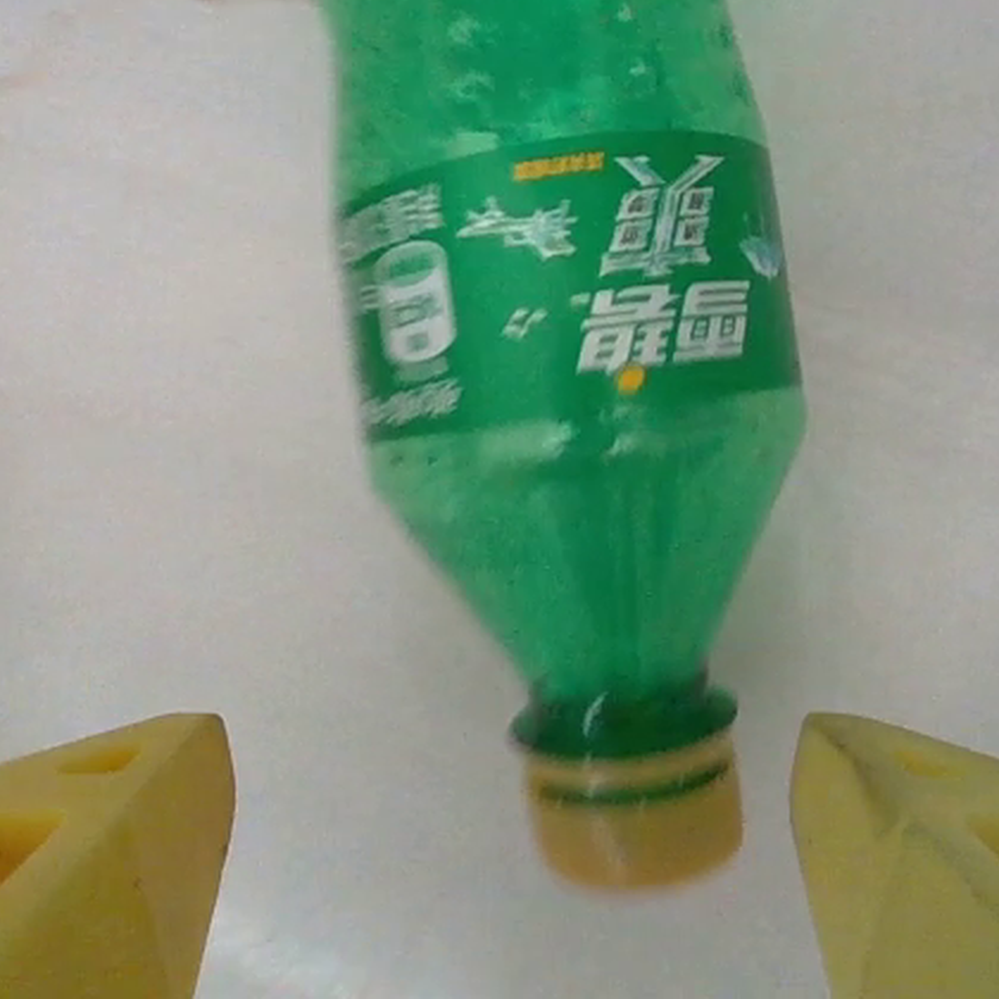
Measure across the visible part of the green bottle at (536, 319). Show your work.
Physical span ≈ 5.4 cm
Opposite edges: (352, 345), (788, 284)
Span in pixels = sqrt((788 - 352)^2 + (345 - 284)^2) = 440 px
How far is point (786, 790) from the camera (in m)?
0.160
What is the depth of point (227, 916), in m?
0.173
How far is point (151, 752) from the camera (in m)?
0.081
